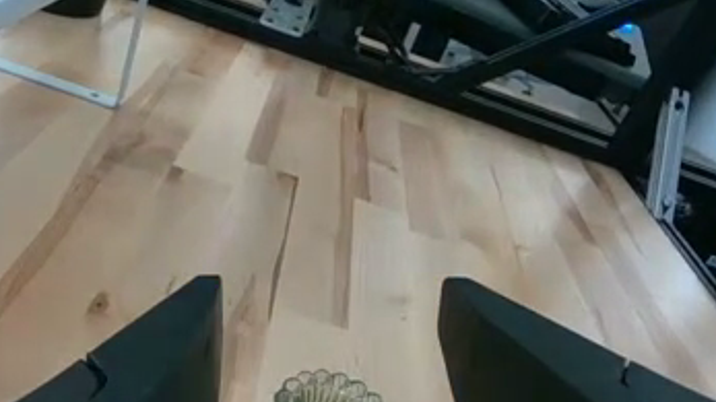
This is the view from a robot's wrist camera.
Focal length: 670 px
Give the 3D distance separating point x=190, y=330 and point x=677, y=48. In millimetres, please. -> 808 mm
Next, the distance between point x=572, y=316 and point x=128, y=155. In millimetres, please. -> 331 mm
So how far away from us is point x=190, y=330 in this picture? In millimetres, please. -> 83 mm
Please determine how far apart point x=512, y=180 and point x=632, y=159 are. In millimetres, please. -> 246 mm
